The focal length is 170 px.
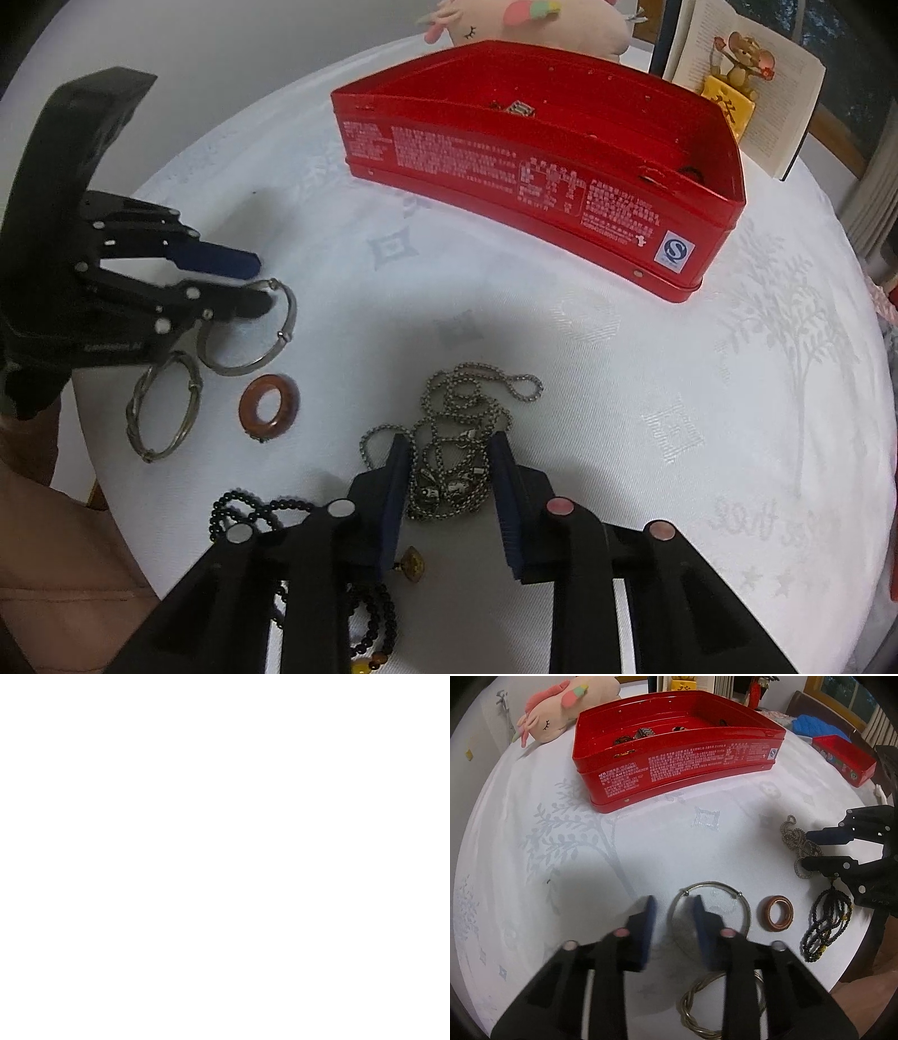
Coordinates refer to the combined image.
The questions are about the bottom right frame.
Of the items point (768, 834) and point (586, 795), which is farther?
point (586, 795)

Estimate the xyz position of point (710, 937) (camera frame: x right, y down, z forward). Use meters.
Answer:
(0.018, 0.038, 0.078)

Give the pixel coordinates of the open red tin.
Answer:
(674, 768)

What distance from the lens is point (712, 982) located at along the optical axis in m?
0.100

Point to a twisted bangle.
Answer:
[688,998]

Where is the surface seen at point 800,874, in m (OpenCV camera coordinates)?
(0.120, 0.013, 0.132)

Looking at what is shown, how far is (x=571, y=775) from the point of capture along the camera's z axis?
7.58 inches

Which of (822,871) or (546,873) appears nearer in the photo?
(822,871)

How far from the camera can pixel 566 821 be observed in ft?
0.515

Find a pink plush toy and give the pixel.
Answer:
(562, 712)

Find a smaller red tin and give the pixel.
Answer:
(842, 757)

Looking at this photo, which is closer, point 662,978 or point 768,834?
point 662,978

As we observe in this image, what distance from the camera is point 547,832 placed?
15.2 centimetres

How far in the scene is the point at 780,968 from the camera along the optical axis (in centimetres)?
5.1

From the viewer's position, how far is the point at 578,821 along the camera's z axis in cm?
15.7

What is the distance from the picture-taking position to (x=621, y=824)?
0.153 metres

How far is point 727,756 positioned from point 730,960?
18.2 centimetres

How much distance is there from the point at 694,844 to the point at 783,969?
11.5 cm

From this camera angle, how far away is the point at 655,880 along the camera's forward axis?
5.19 inches

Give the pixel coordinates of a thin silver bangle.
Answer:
(710,883)

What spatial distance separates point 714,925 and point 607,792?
0.448ft

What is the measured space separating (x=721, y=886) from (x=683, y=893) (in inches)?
1.19

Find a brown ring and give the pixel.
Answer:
(770, 918)
